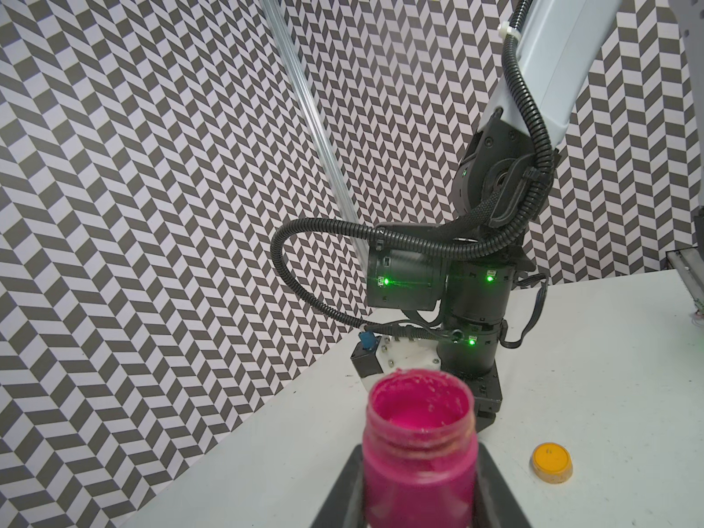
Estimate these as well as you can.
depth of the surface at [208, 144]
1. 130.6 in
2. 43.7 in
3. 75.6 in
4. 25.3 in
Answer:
4.
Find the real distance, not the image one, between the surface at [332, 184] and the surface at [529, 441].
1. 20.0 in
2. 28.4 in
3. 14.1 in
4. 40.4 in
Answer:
2.
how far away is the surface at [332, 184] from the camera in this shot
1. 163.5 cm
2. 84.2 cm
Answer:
2.
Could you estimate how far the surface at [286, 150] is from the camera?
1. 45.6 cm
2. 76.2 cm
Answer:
2.
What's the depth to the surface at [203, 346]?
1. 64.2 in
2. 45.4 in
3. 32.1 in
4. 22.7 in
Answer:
4.
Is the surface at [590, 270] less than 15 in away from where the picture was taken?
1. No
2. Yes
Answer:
1.
